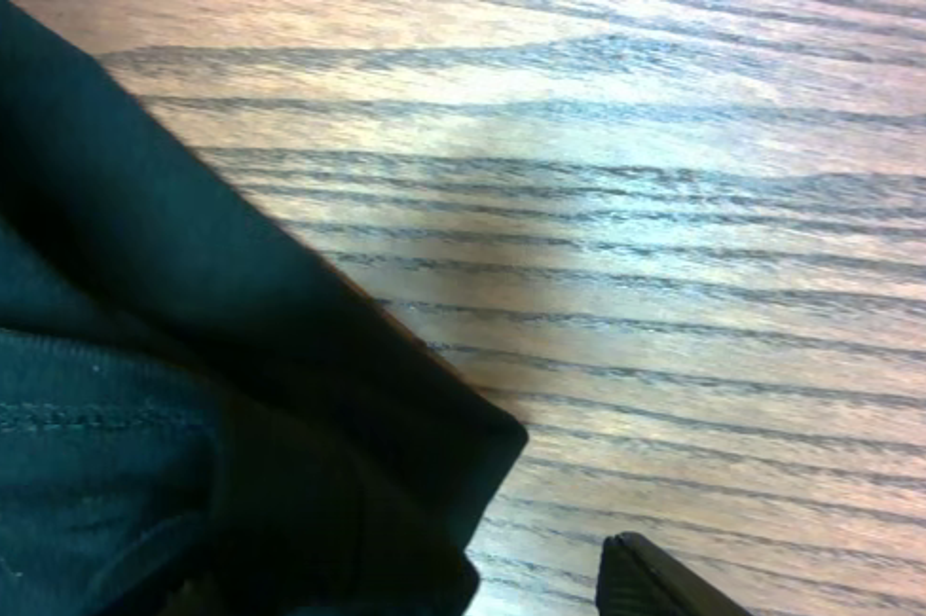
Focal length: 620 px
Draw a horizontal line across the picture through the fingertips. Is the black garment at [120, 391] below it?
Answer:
no
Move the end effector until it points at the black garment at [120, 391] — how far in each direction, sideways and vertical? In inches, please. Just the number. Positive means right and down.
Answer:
-2.4, -0.4
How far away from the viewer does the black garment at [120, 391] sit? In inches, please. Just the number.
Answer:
4.9
